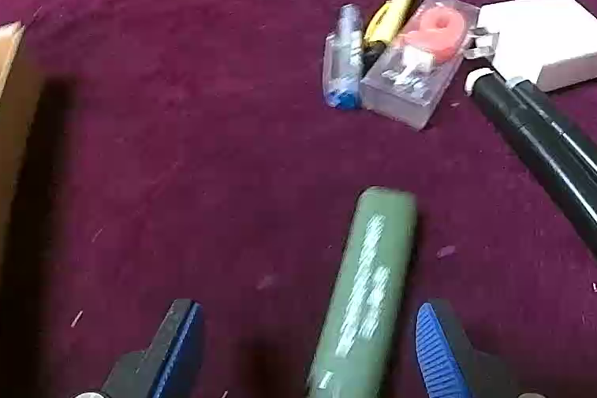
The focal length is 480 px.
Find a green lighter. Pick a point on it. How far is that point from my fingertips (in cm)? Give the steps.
Where the fingertips would meet: pixel (305, 313), depth ≈ 13.1 cm
Green lighter: pixel (361, 310), depth ≈ 14.1 cm
Forward = object depth - fingertip depth = 14.1 - 13.1 = 1.0 cm
Right of the fingertips ≈ 1.7 cm
Down from the fingertips ≈ 0.2 cm
Straight-line distance = √(forward² + right² + down²) = √(1.0² + 1.7² + 0.2²) = 2.0 cm
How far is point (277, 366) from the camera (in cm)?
13.9
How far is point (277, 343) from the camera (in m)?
0.144
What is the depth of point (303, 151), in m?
0.189
